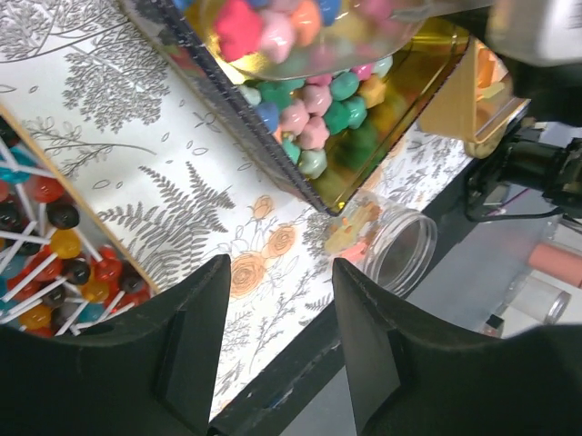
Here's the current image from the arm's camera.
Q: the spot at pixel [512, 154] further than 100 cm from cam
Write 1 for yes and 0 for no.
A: 0
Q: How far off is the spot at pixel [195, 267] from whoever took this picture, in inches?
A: 9.9 in
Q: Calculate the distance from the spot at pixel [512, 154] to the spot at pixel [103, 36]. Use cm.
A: 50.2 cm
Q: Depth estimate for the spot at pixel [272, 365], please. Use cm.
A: 35.3 cm
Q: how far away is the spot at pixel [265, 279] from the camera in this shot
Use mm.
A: 300 mm
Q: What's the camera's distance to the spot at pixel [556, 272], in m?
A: 0.788 m
